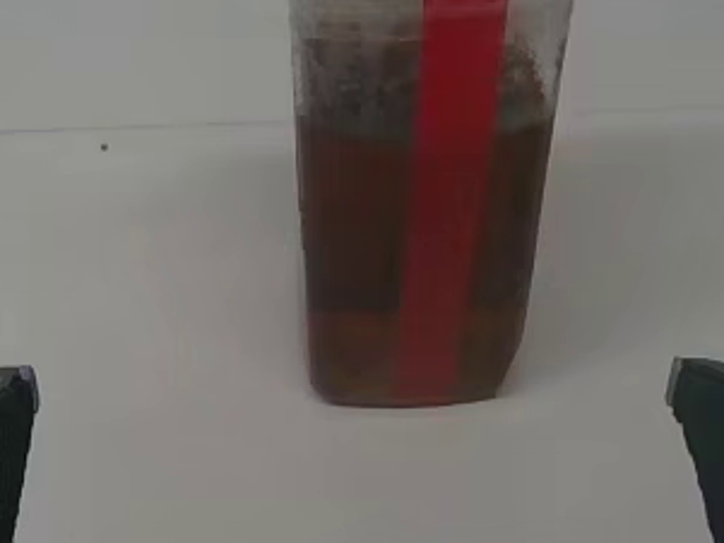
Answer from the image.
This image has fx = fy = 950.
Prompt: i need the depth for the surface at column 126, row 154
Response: 250 mm

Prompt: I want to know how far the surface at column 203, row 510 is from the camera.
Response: 165 mm

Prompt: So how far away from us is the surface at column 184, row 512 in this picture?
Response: 164 mm

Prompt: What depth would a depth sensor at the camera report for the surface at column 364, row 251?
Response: 167 mm

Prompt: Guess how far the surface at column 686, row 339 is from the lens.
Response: 201 mm

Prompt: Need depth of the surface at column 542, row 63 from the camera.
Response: 155 mm

